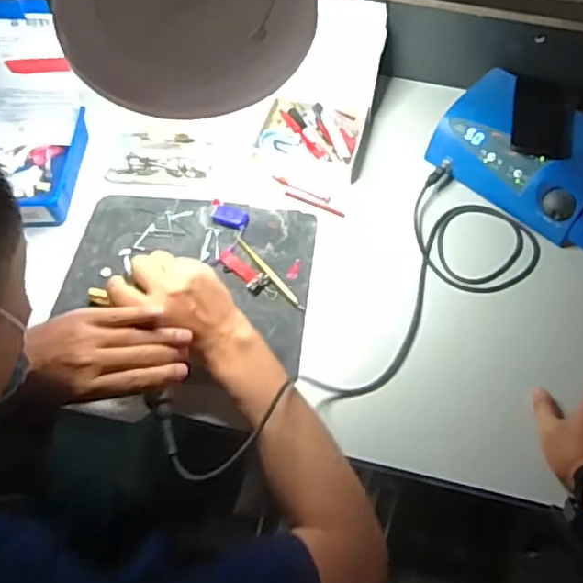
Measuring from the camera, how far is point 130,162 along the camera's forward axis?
87.2 centimetres

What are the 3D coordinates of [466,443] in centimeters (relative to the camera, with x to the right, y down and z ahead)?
(19.1, 16.1, 68.2)

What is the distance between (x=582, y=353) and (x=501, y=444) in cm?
15.5

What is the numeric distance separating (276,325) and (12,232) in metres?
0.38

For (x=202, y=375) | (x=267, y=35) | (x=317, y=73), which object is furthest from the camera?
(x=317, y=73)

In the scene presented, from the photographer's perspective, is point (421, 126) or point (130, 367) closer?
point (130, 367)

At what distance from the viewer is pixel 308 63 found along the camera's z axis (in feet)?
2.87

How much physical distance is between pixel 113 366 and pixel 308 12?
0.37 metres

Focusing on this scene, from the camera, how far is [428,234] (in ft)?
2.61

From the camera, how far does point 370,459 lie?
67.7 centimetres

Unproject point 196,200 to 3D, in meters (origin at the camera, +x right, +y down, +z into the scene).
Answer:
(-0.128, -0.126, 0.839)

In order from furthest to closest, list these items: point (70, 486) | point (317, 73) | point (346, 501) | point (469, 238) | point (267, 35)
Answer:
point (317, 73) → point (469, 238) → point (70, 486) → point (346, 501) → point (267, 35)

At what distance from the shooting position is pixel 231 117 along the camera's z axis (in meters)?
0.89

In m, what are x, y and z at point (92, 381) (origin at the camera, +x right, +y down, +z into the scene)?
(-0.176, 0.076, 0.592)

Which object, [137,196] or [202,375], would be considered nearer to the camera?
[202,375]

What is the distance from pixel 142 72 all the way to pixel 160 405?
0.31 m

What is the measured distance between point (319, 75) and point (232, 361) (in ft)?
1.50

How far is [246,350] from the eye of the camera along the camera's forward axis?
0.66m

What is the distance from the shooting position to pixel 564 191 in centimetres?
75.3

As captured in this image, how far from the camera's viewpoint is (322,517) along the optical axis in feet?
1.89

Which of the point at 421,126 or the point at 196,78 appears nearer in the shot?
the point at 196,78

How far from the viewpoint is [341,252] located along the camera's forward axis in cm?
79.4

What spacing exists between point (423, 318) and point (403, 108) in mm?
347
